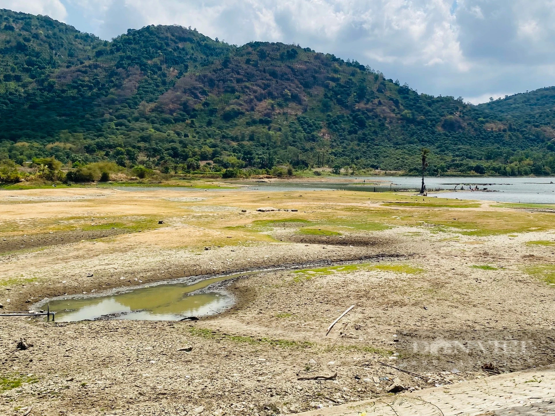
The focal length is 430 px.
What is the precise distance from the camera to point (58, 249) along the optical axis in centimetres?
2692

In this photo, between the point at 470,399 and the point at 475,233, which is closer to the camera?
the point at 470,399

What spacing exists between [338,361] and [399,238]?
21.3m

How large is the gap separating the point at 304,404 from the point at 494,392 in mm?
4103

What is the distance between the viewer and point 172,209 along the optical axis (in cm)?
4976

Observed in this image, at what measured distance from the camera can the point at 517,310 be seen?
598 inches

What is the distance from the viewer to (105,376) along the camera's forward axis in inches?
416

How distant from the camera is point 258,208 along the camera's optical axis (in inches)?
2036

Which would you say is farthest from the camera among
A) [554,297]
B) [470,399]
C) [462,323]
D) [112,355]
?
[554,297]

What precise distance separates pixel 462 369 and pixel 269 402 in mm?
5147

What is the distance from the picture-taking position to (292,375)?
1050 cm

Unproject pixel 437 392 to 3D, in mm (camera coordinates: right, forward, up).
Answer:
(3572, 9397, -4119)

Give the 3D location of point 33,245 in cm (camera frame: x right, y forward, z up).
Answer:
(-1553, 2877, -240)

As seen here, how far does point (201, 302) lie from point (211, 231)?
1581cm

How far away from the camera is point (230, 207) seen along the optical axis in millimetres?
52521

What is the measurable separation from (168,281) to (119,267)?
129 inches

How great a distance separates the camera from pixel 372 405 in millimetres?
8780

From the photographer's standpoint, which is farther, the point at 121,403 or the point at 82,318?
the point at 82,318

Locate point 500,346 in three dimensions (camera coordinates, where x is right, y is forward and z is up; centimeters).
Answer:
(651, 1214, -405)

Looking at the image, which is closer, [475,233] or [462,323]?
[462,323]

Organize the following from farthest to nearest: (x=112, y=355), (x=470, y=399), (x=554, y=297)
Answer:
(x=554, y=297) > (x=112, y=355) > (x=470, y=399)

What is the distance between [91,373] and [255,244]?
18290mm

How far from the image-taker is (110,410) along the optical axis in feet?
29.6
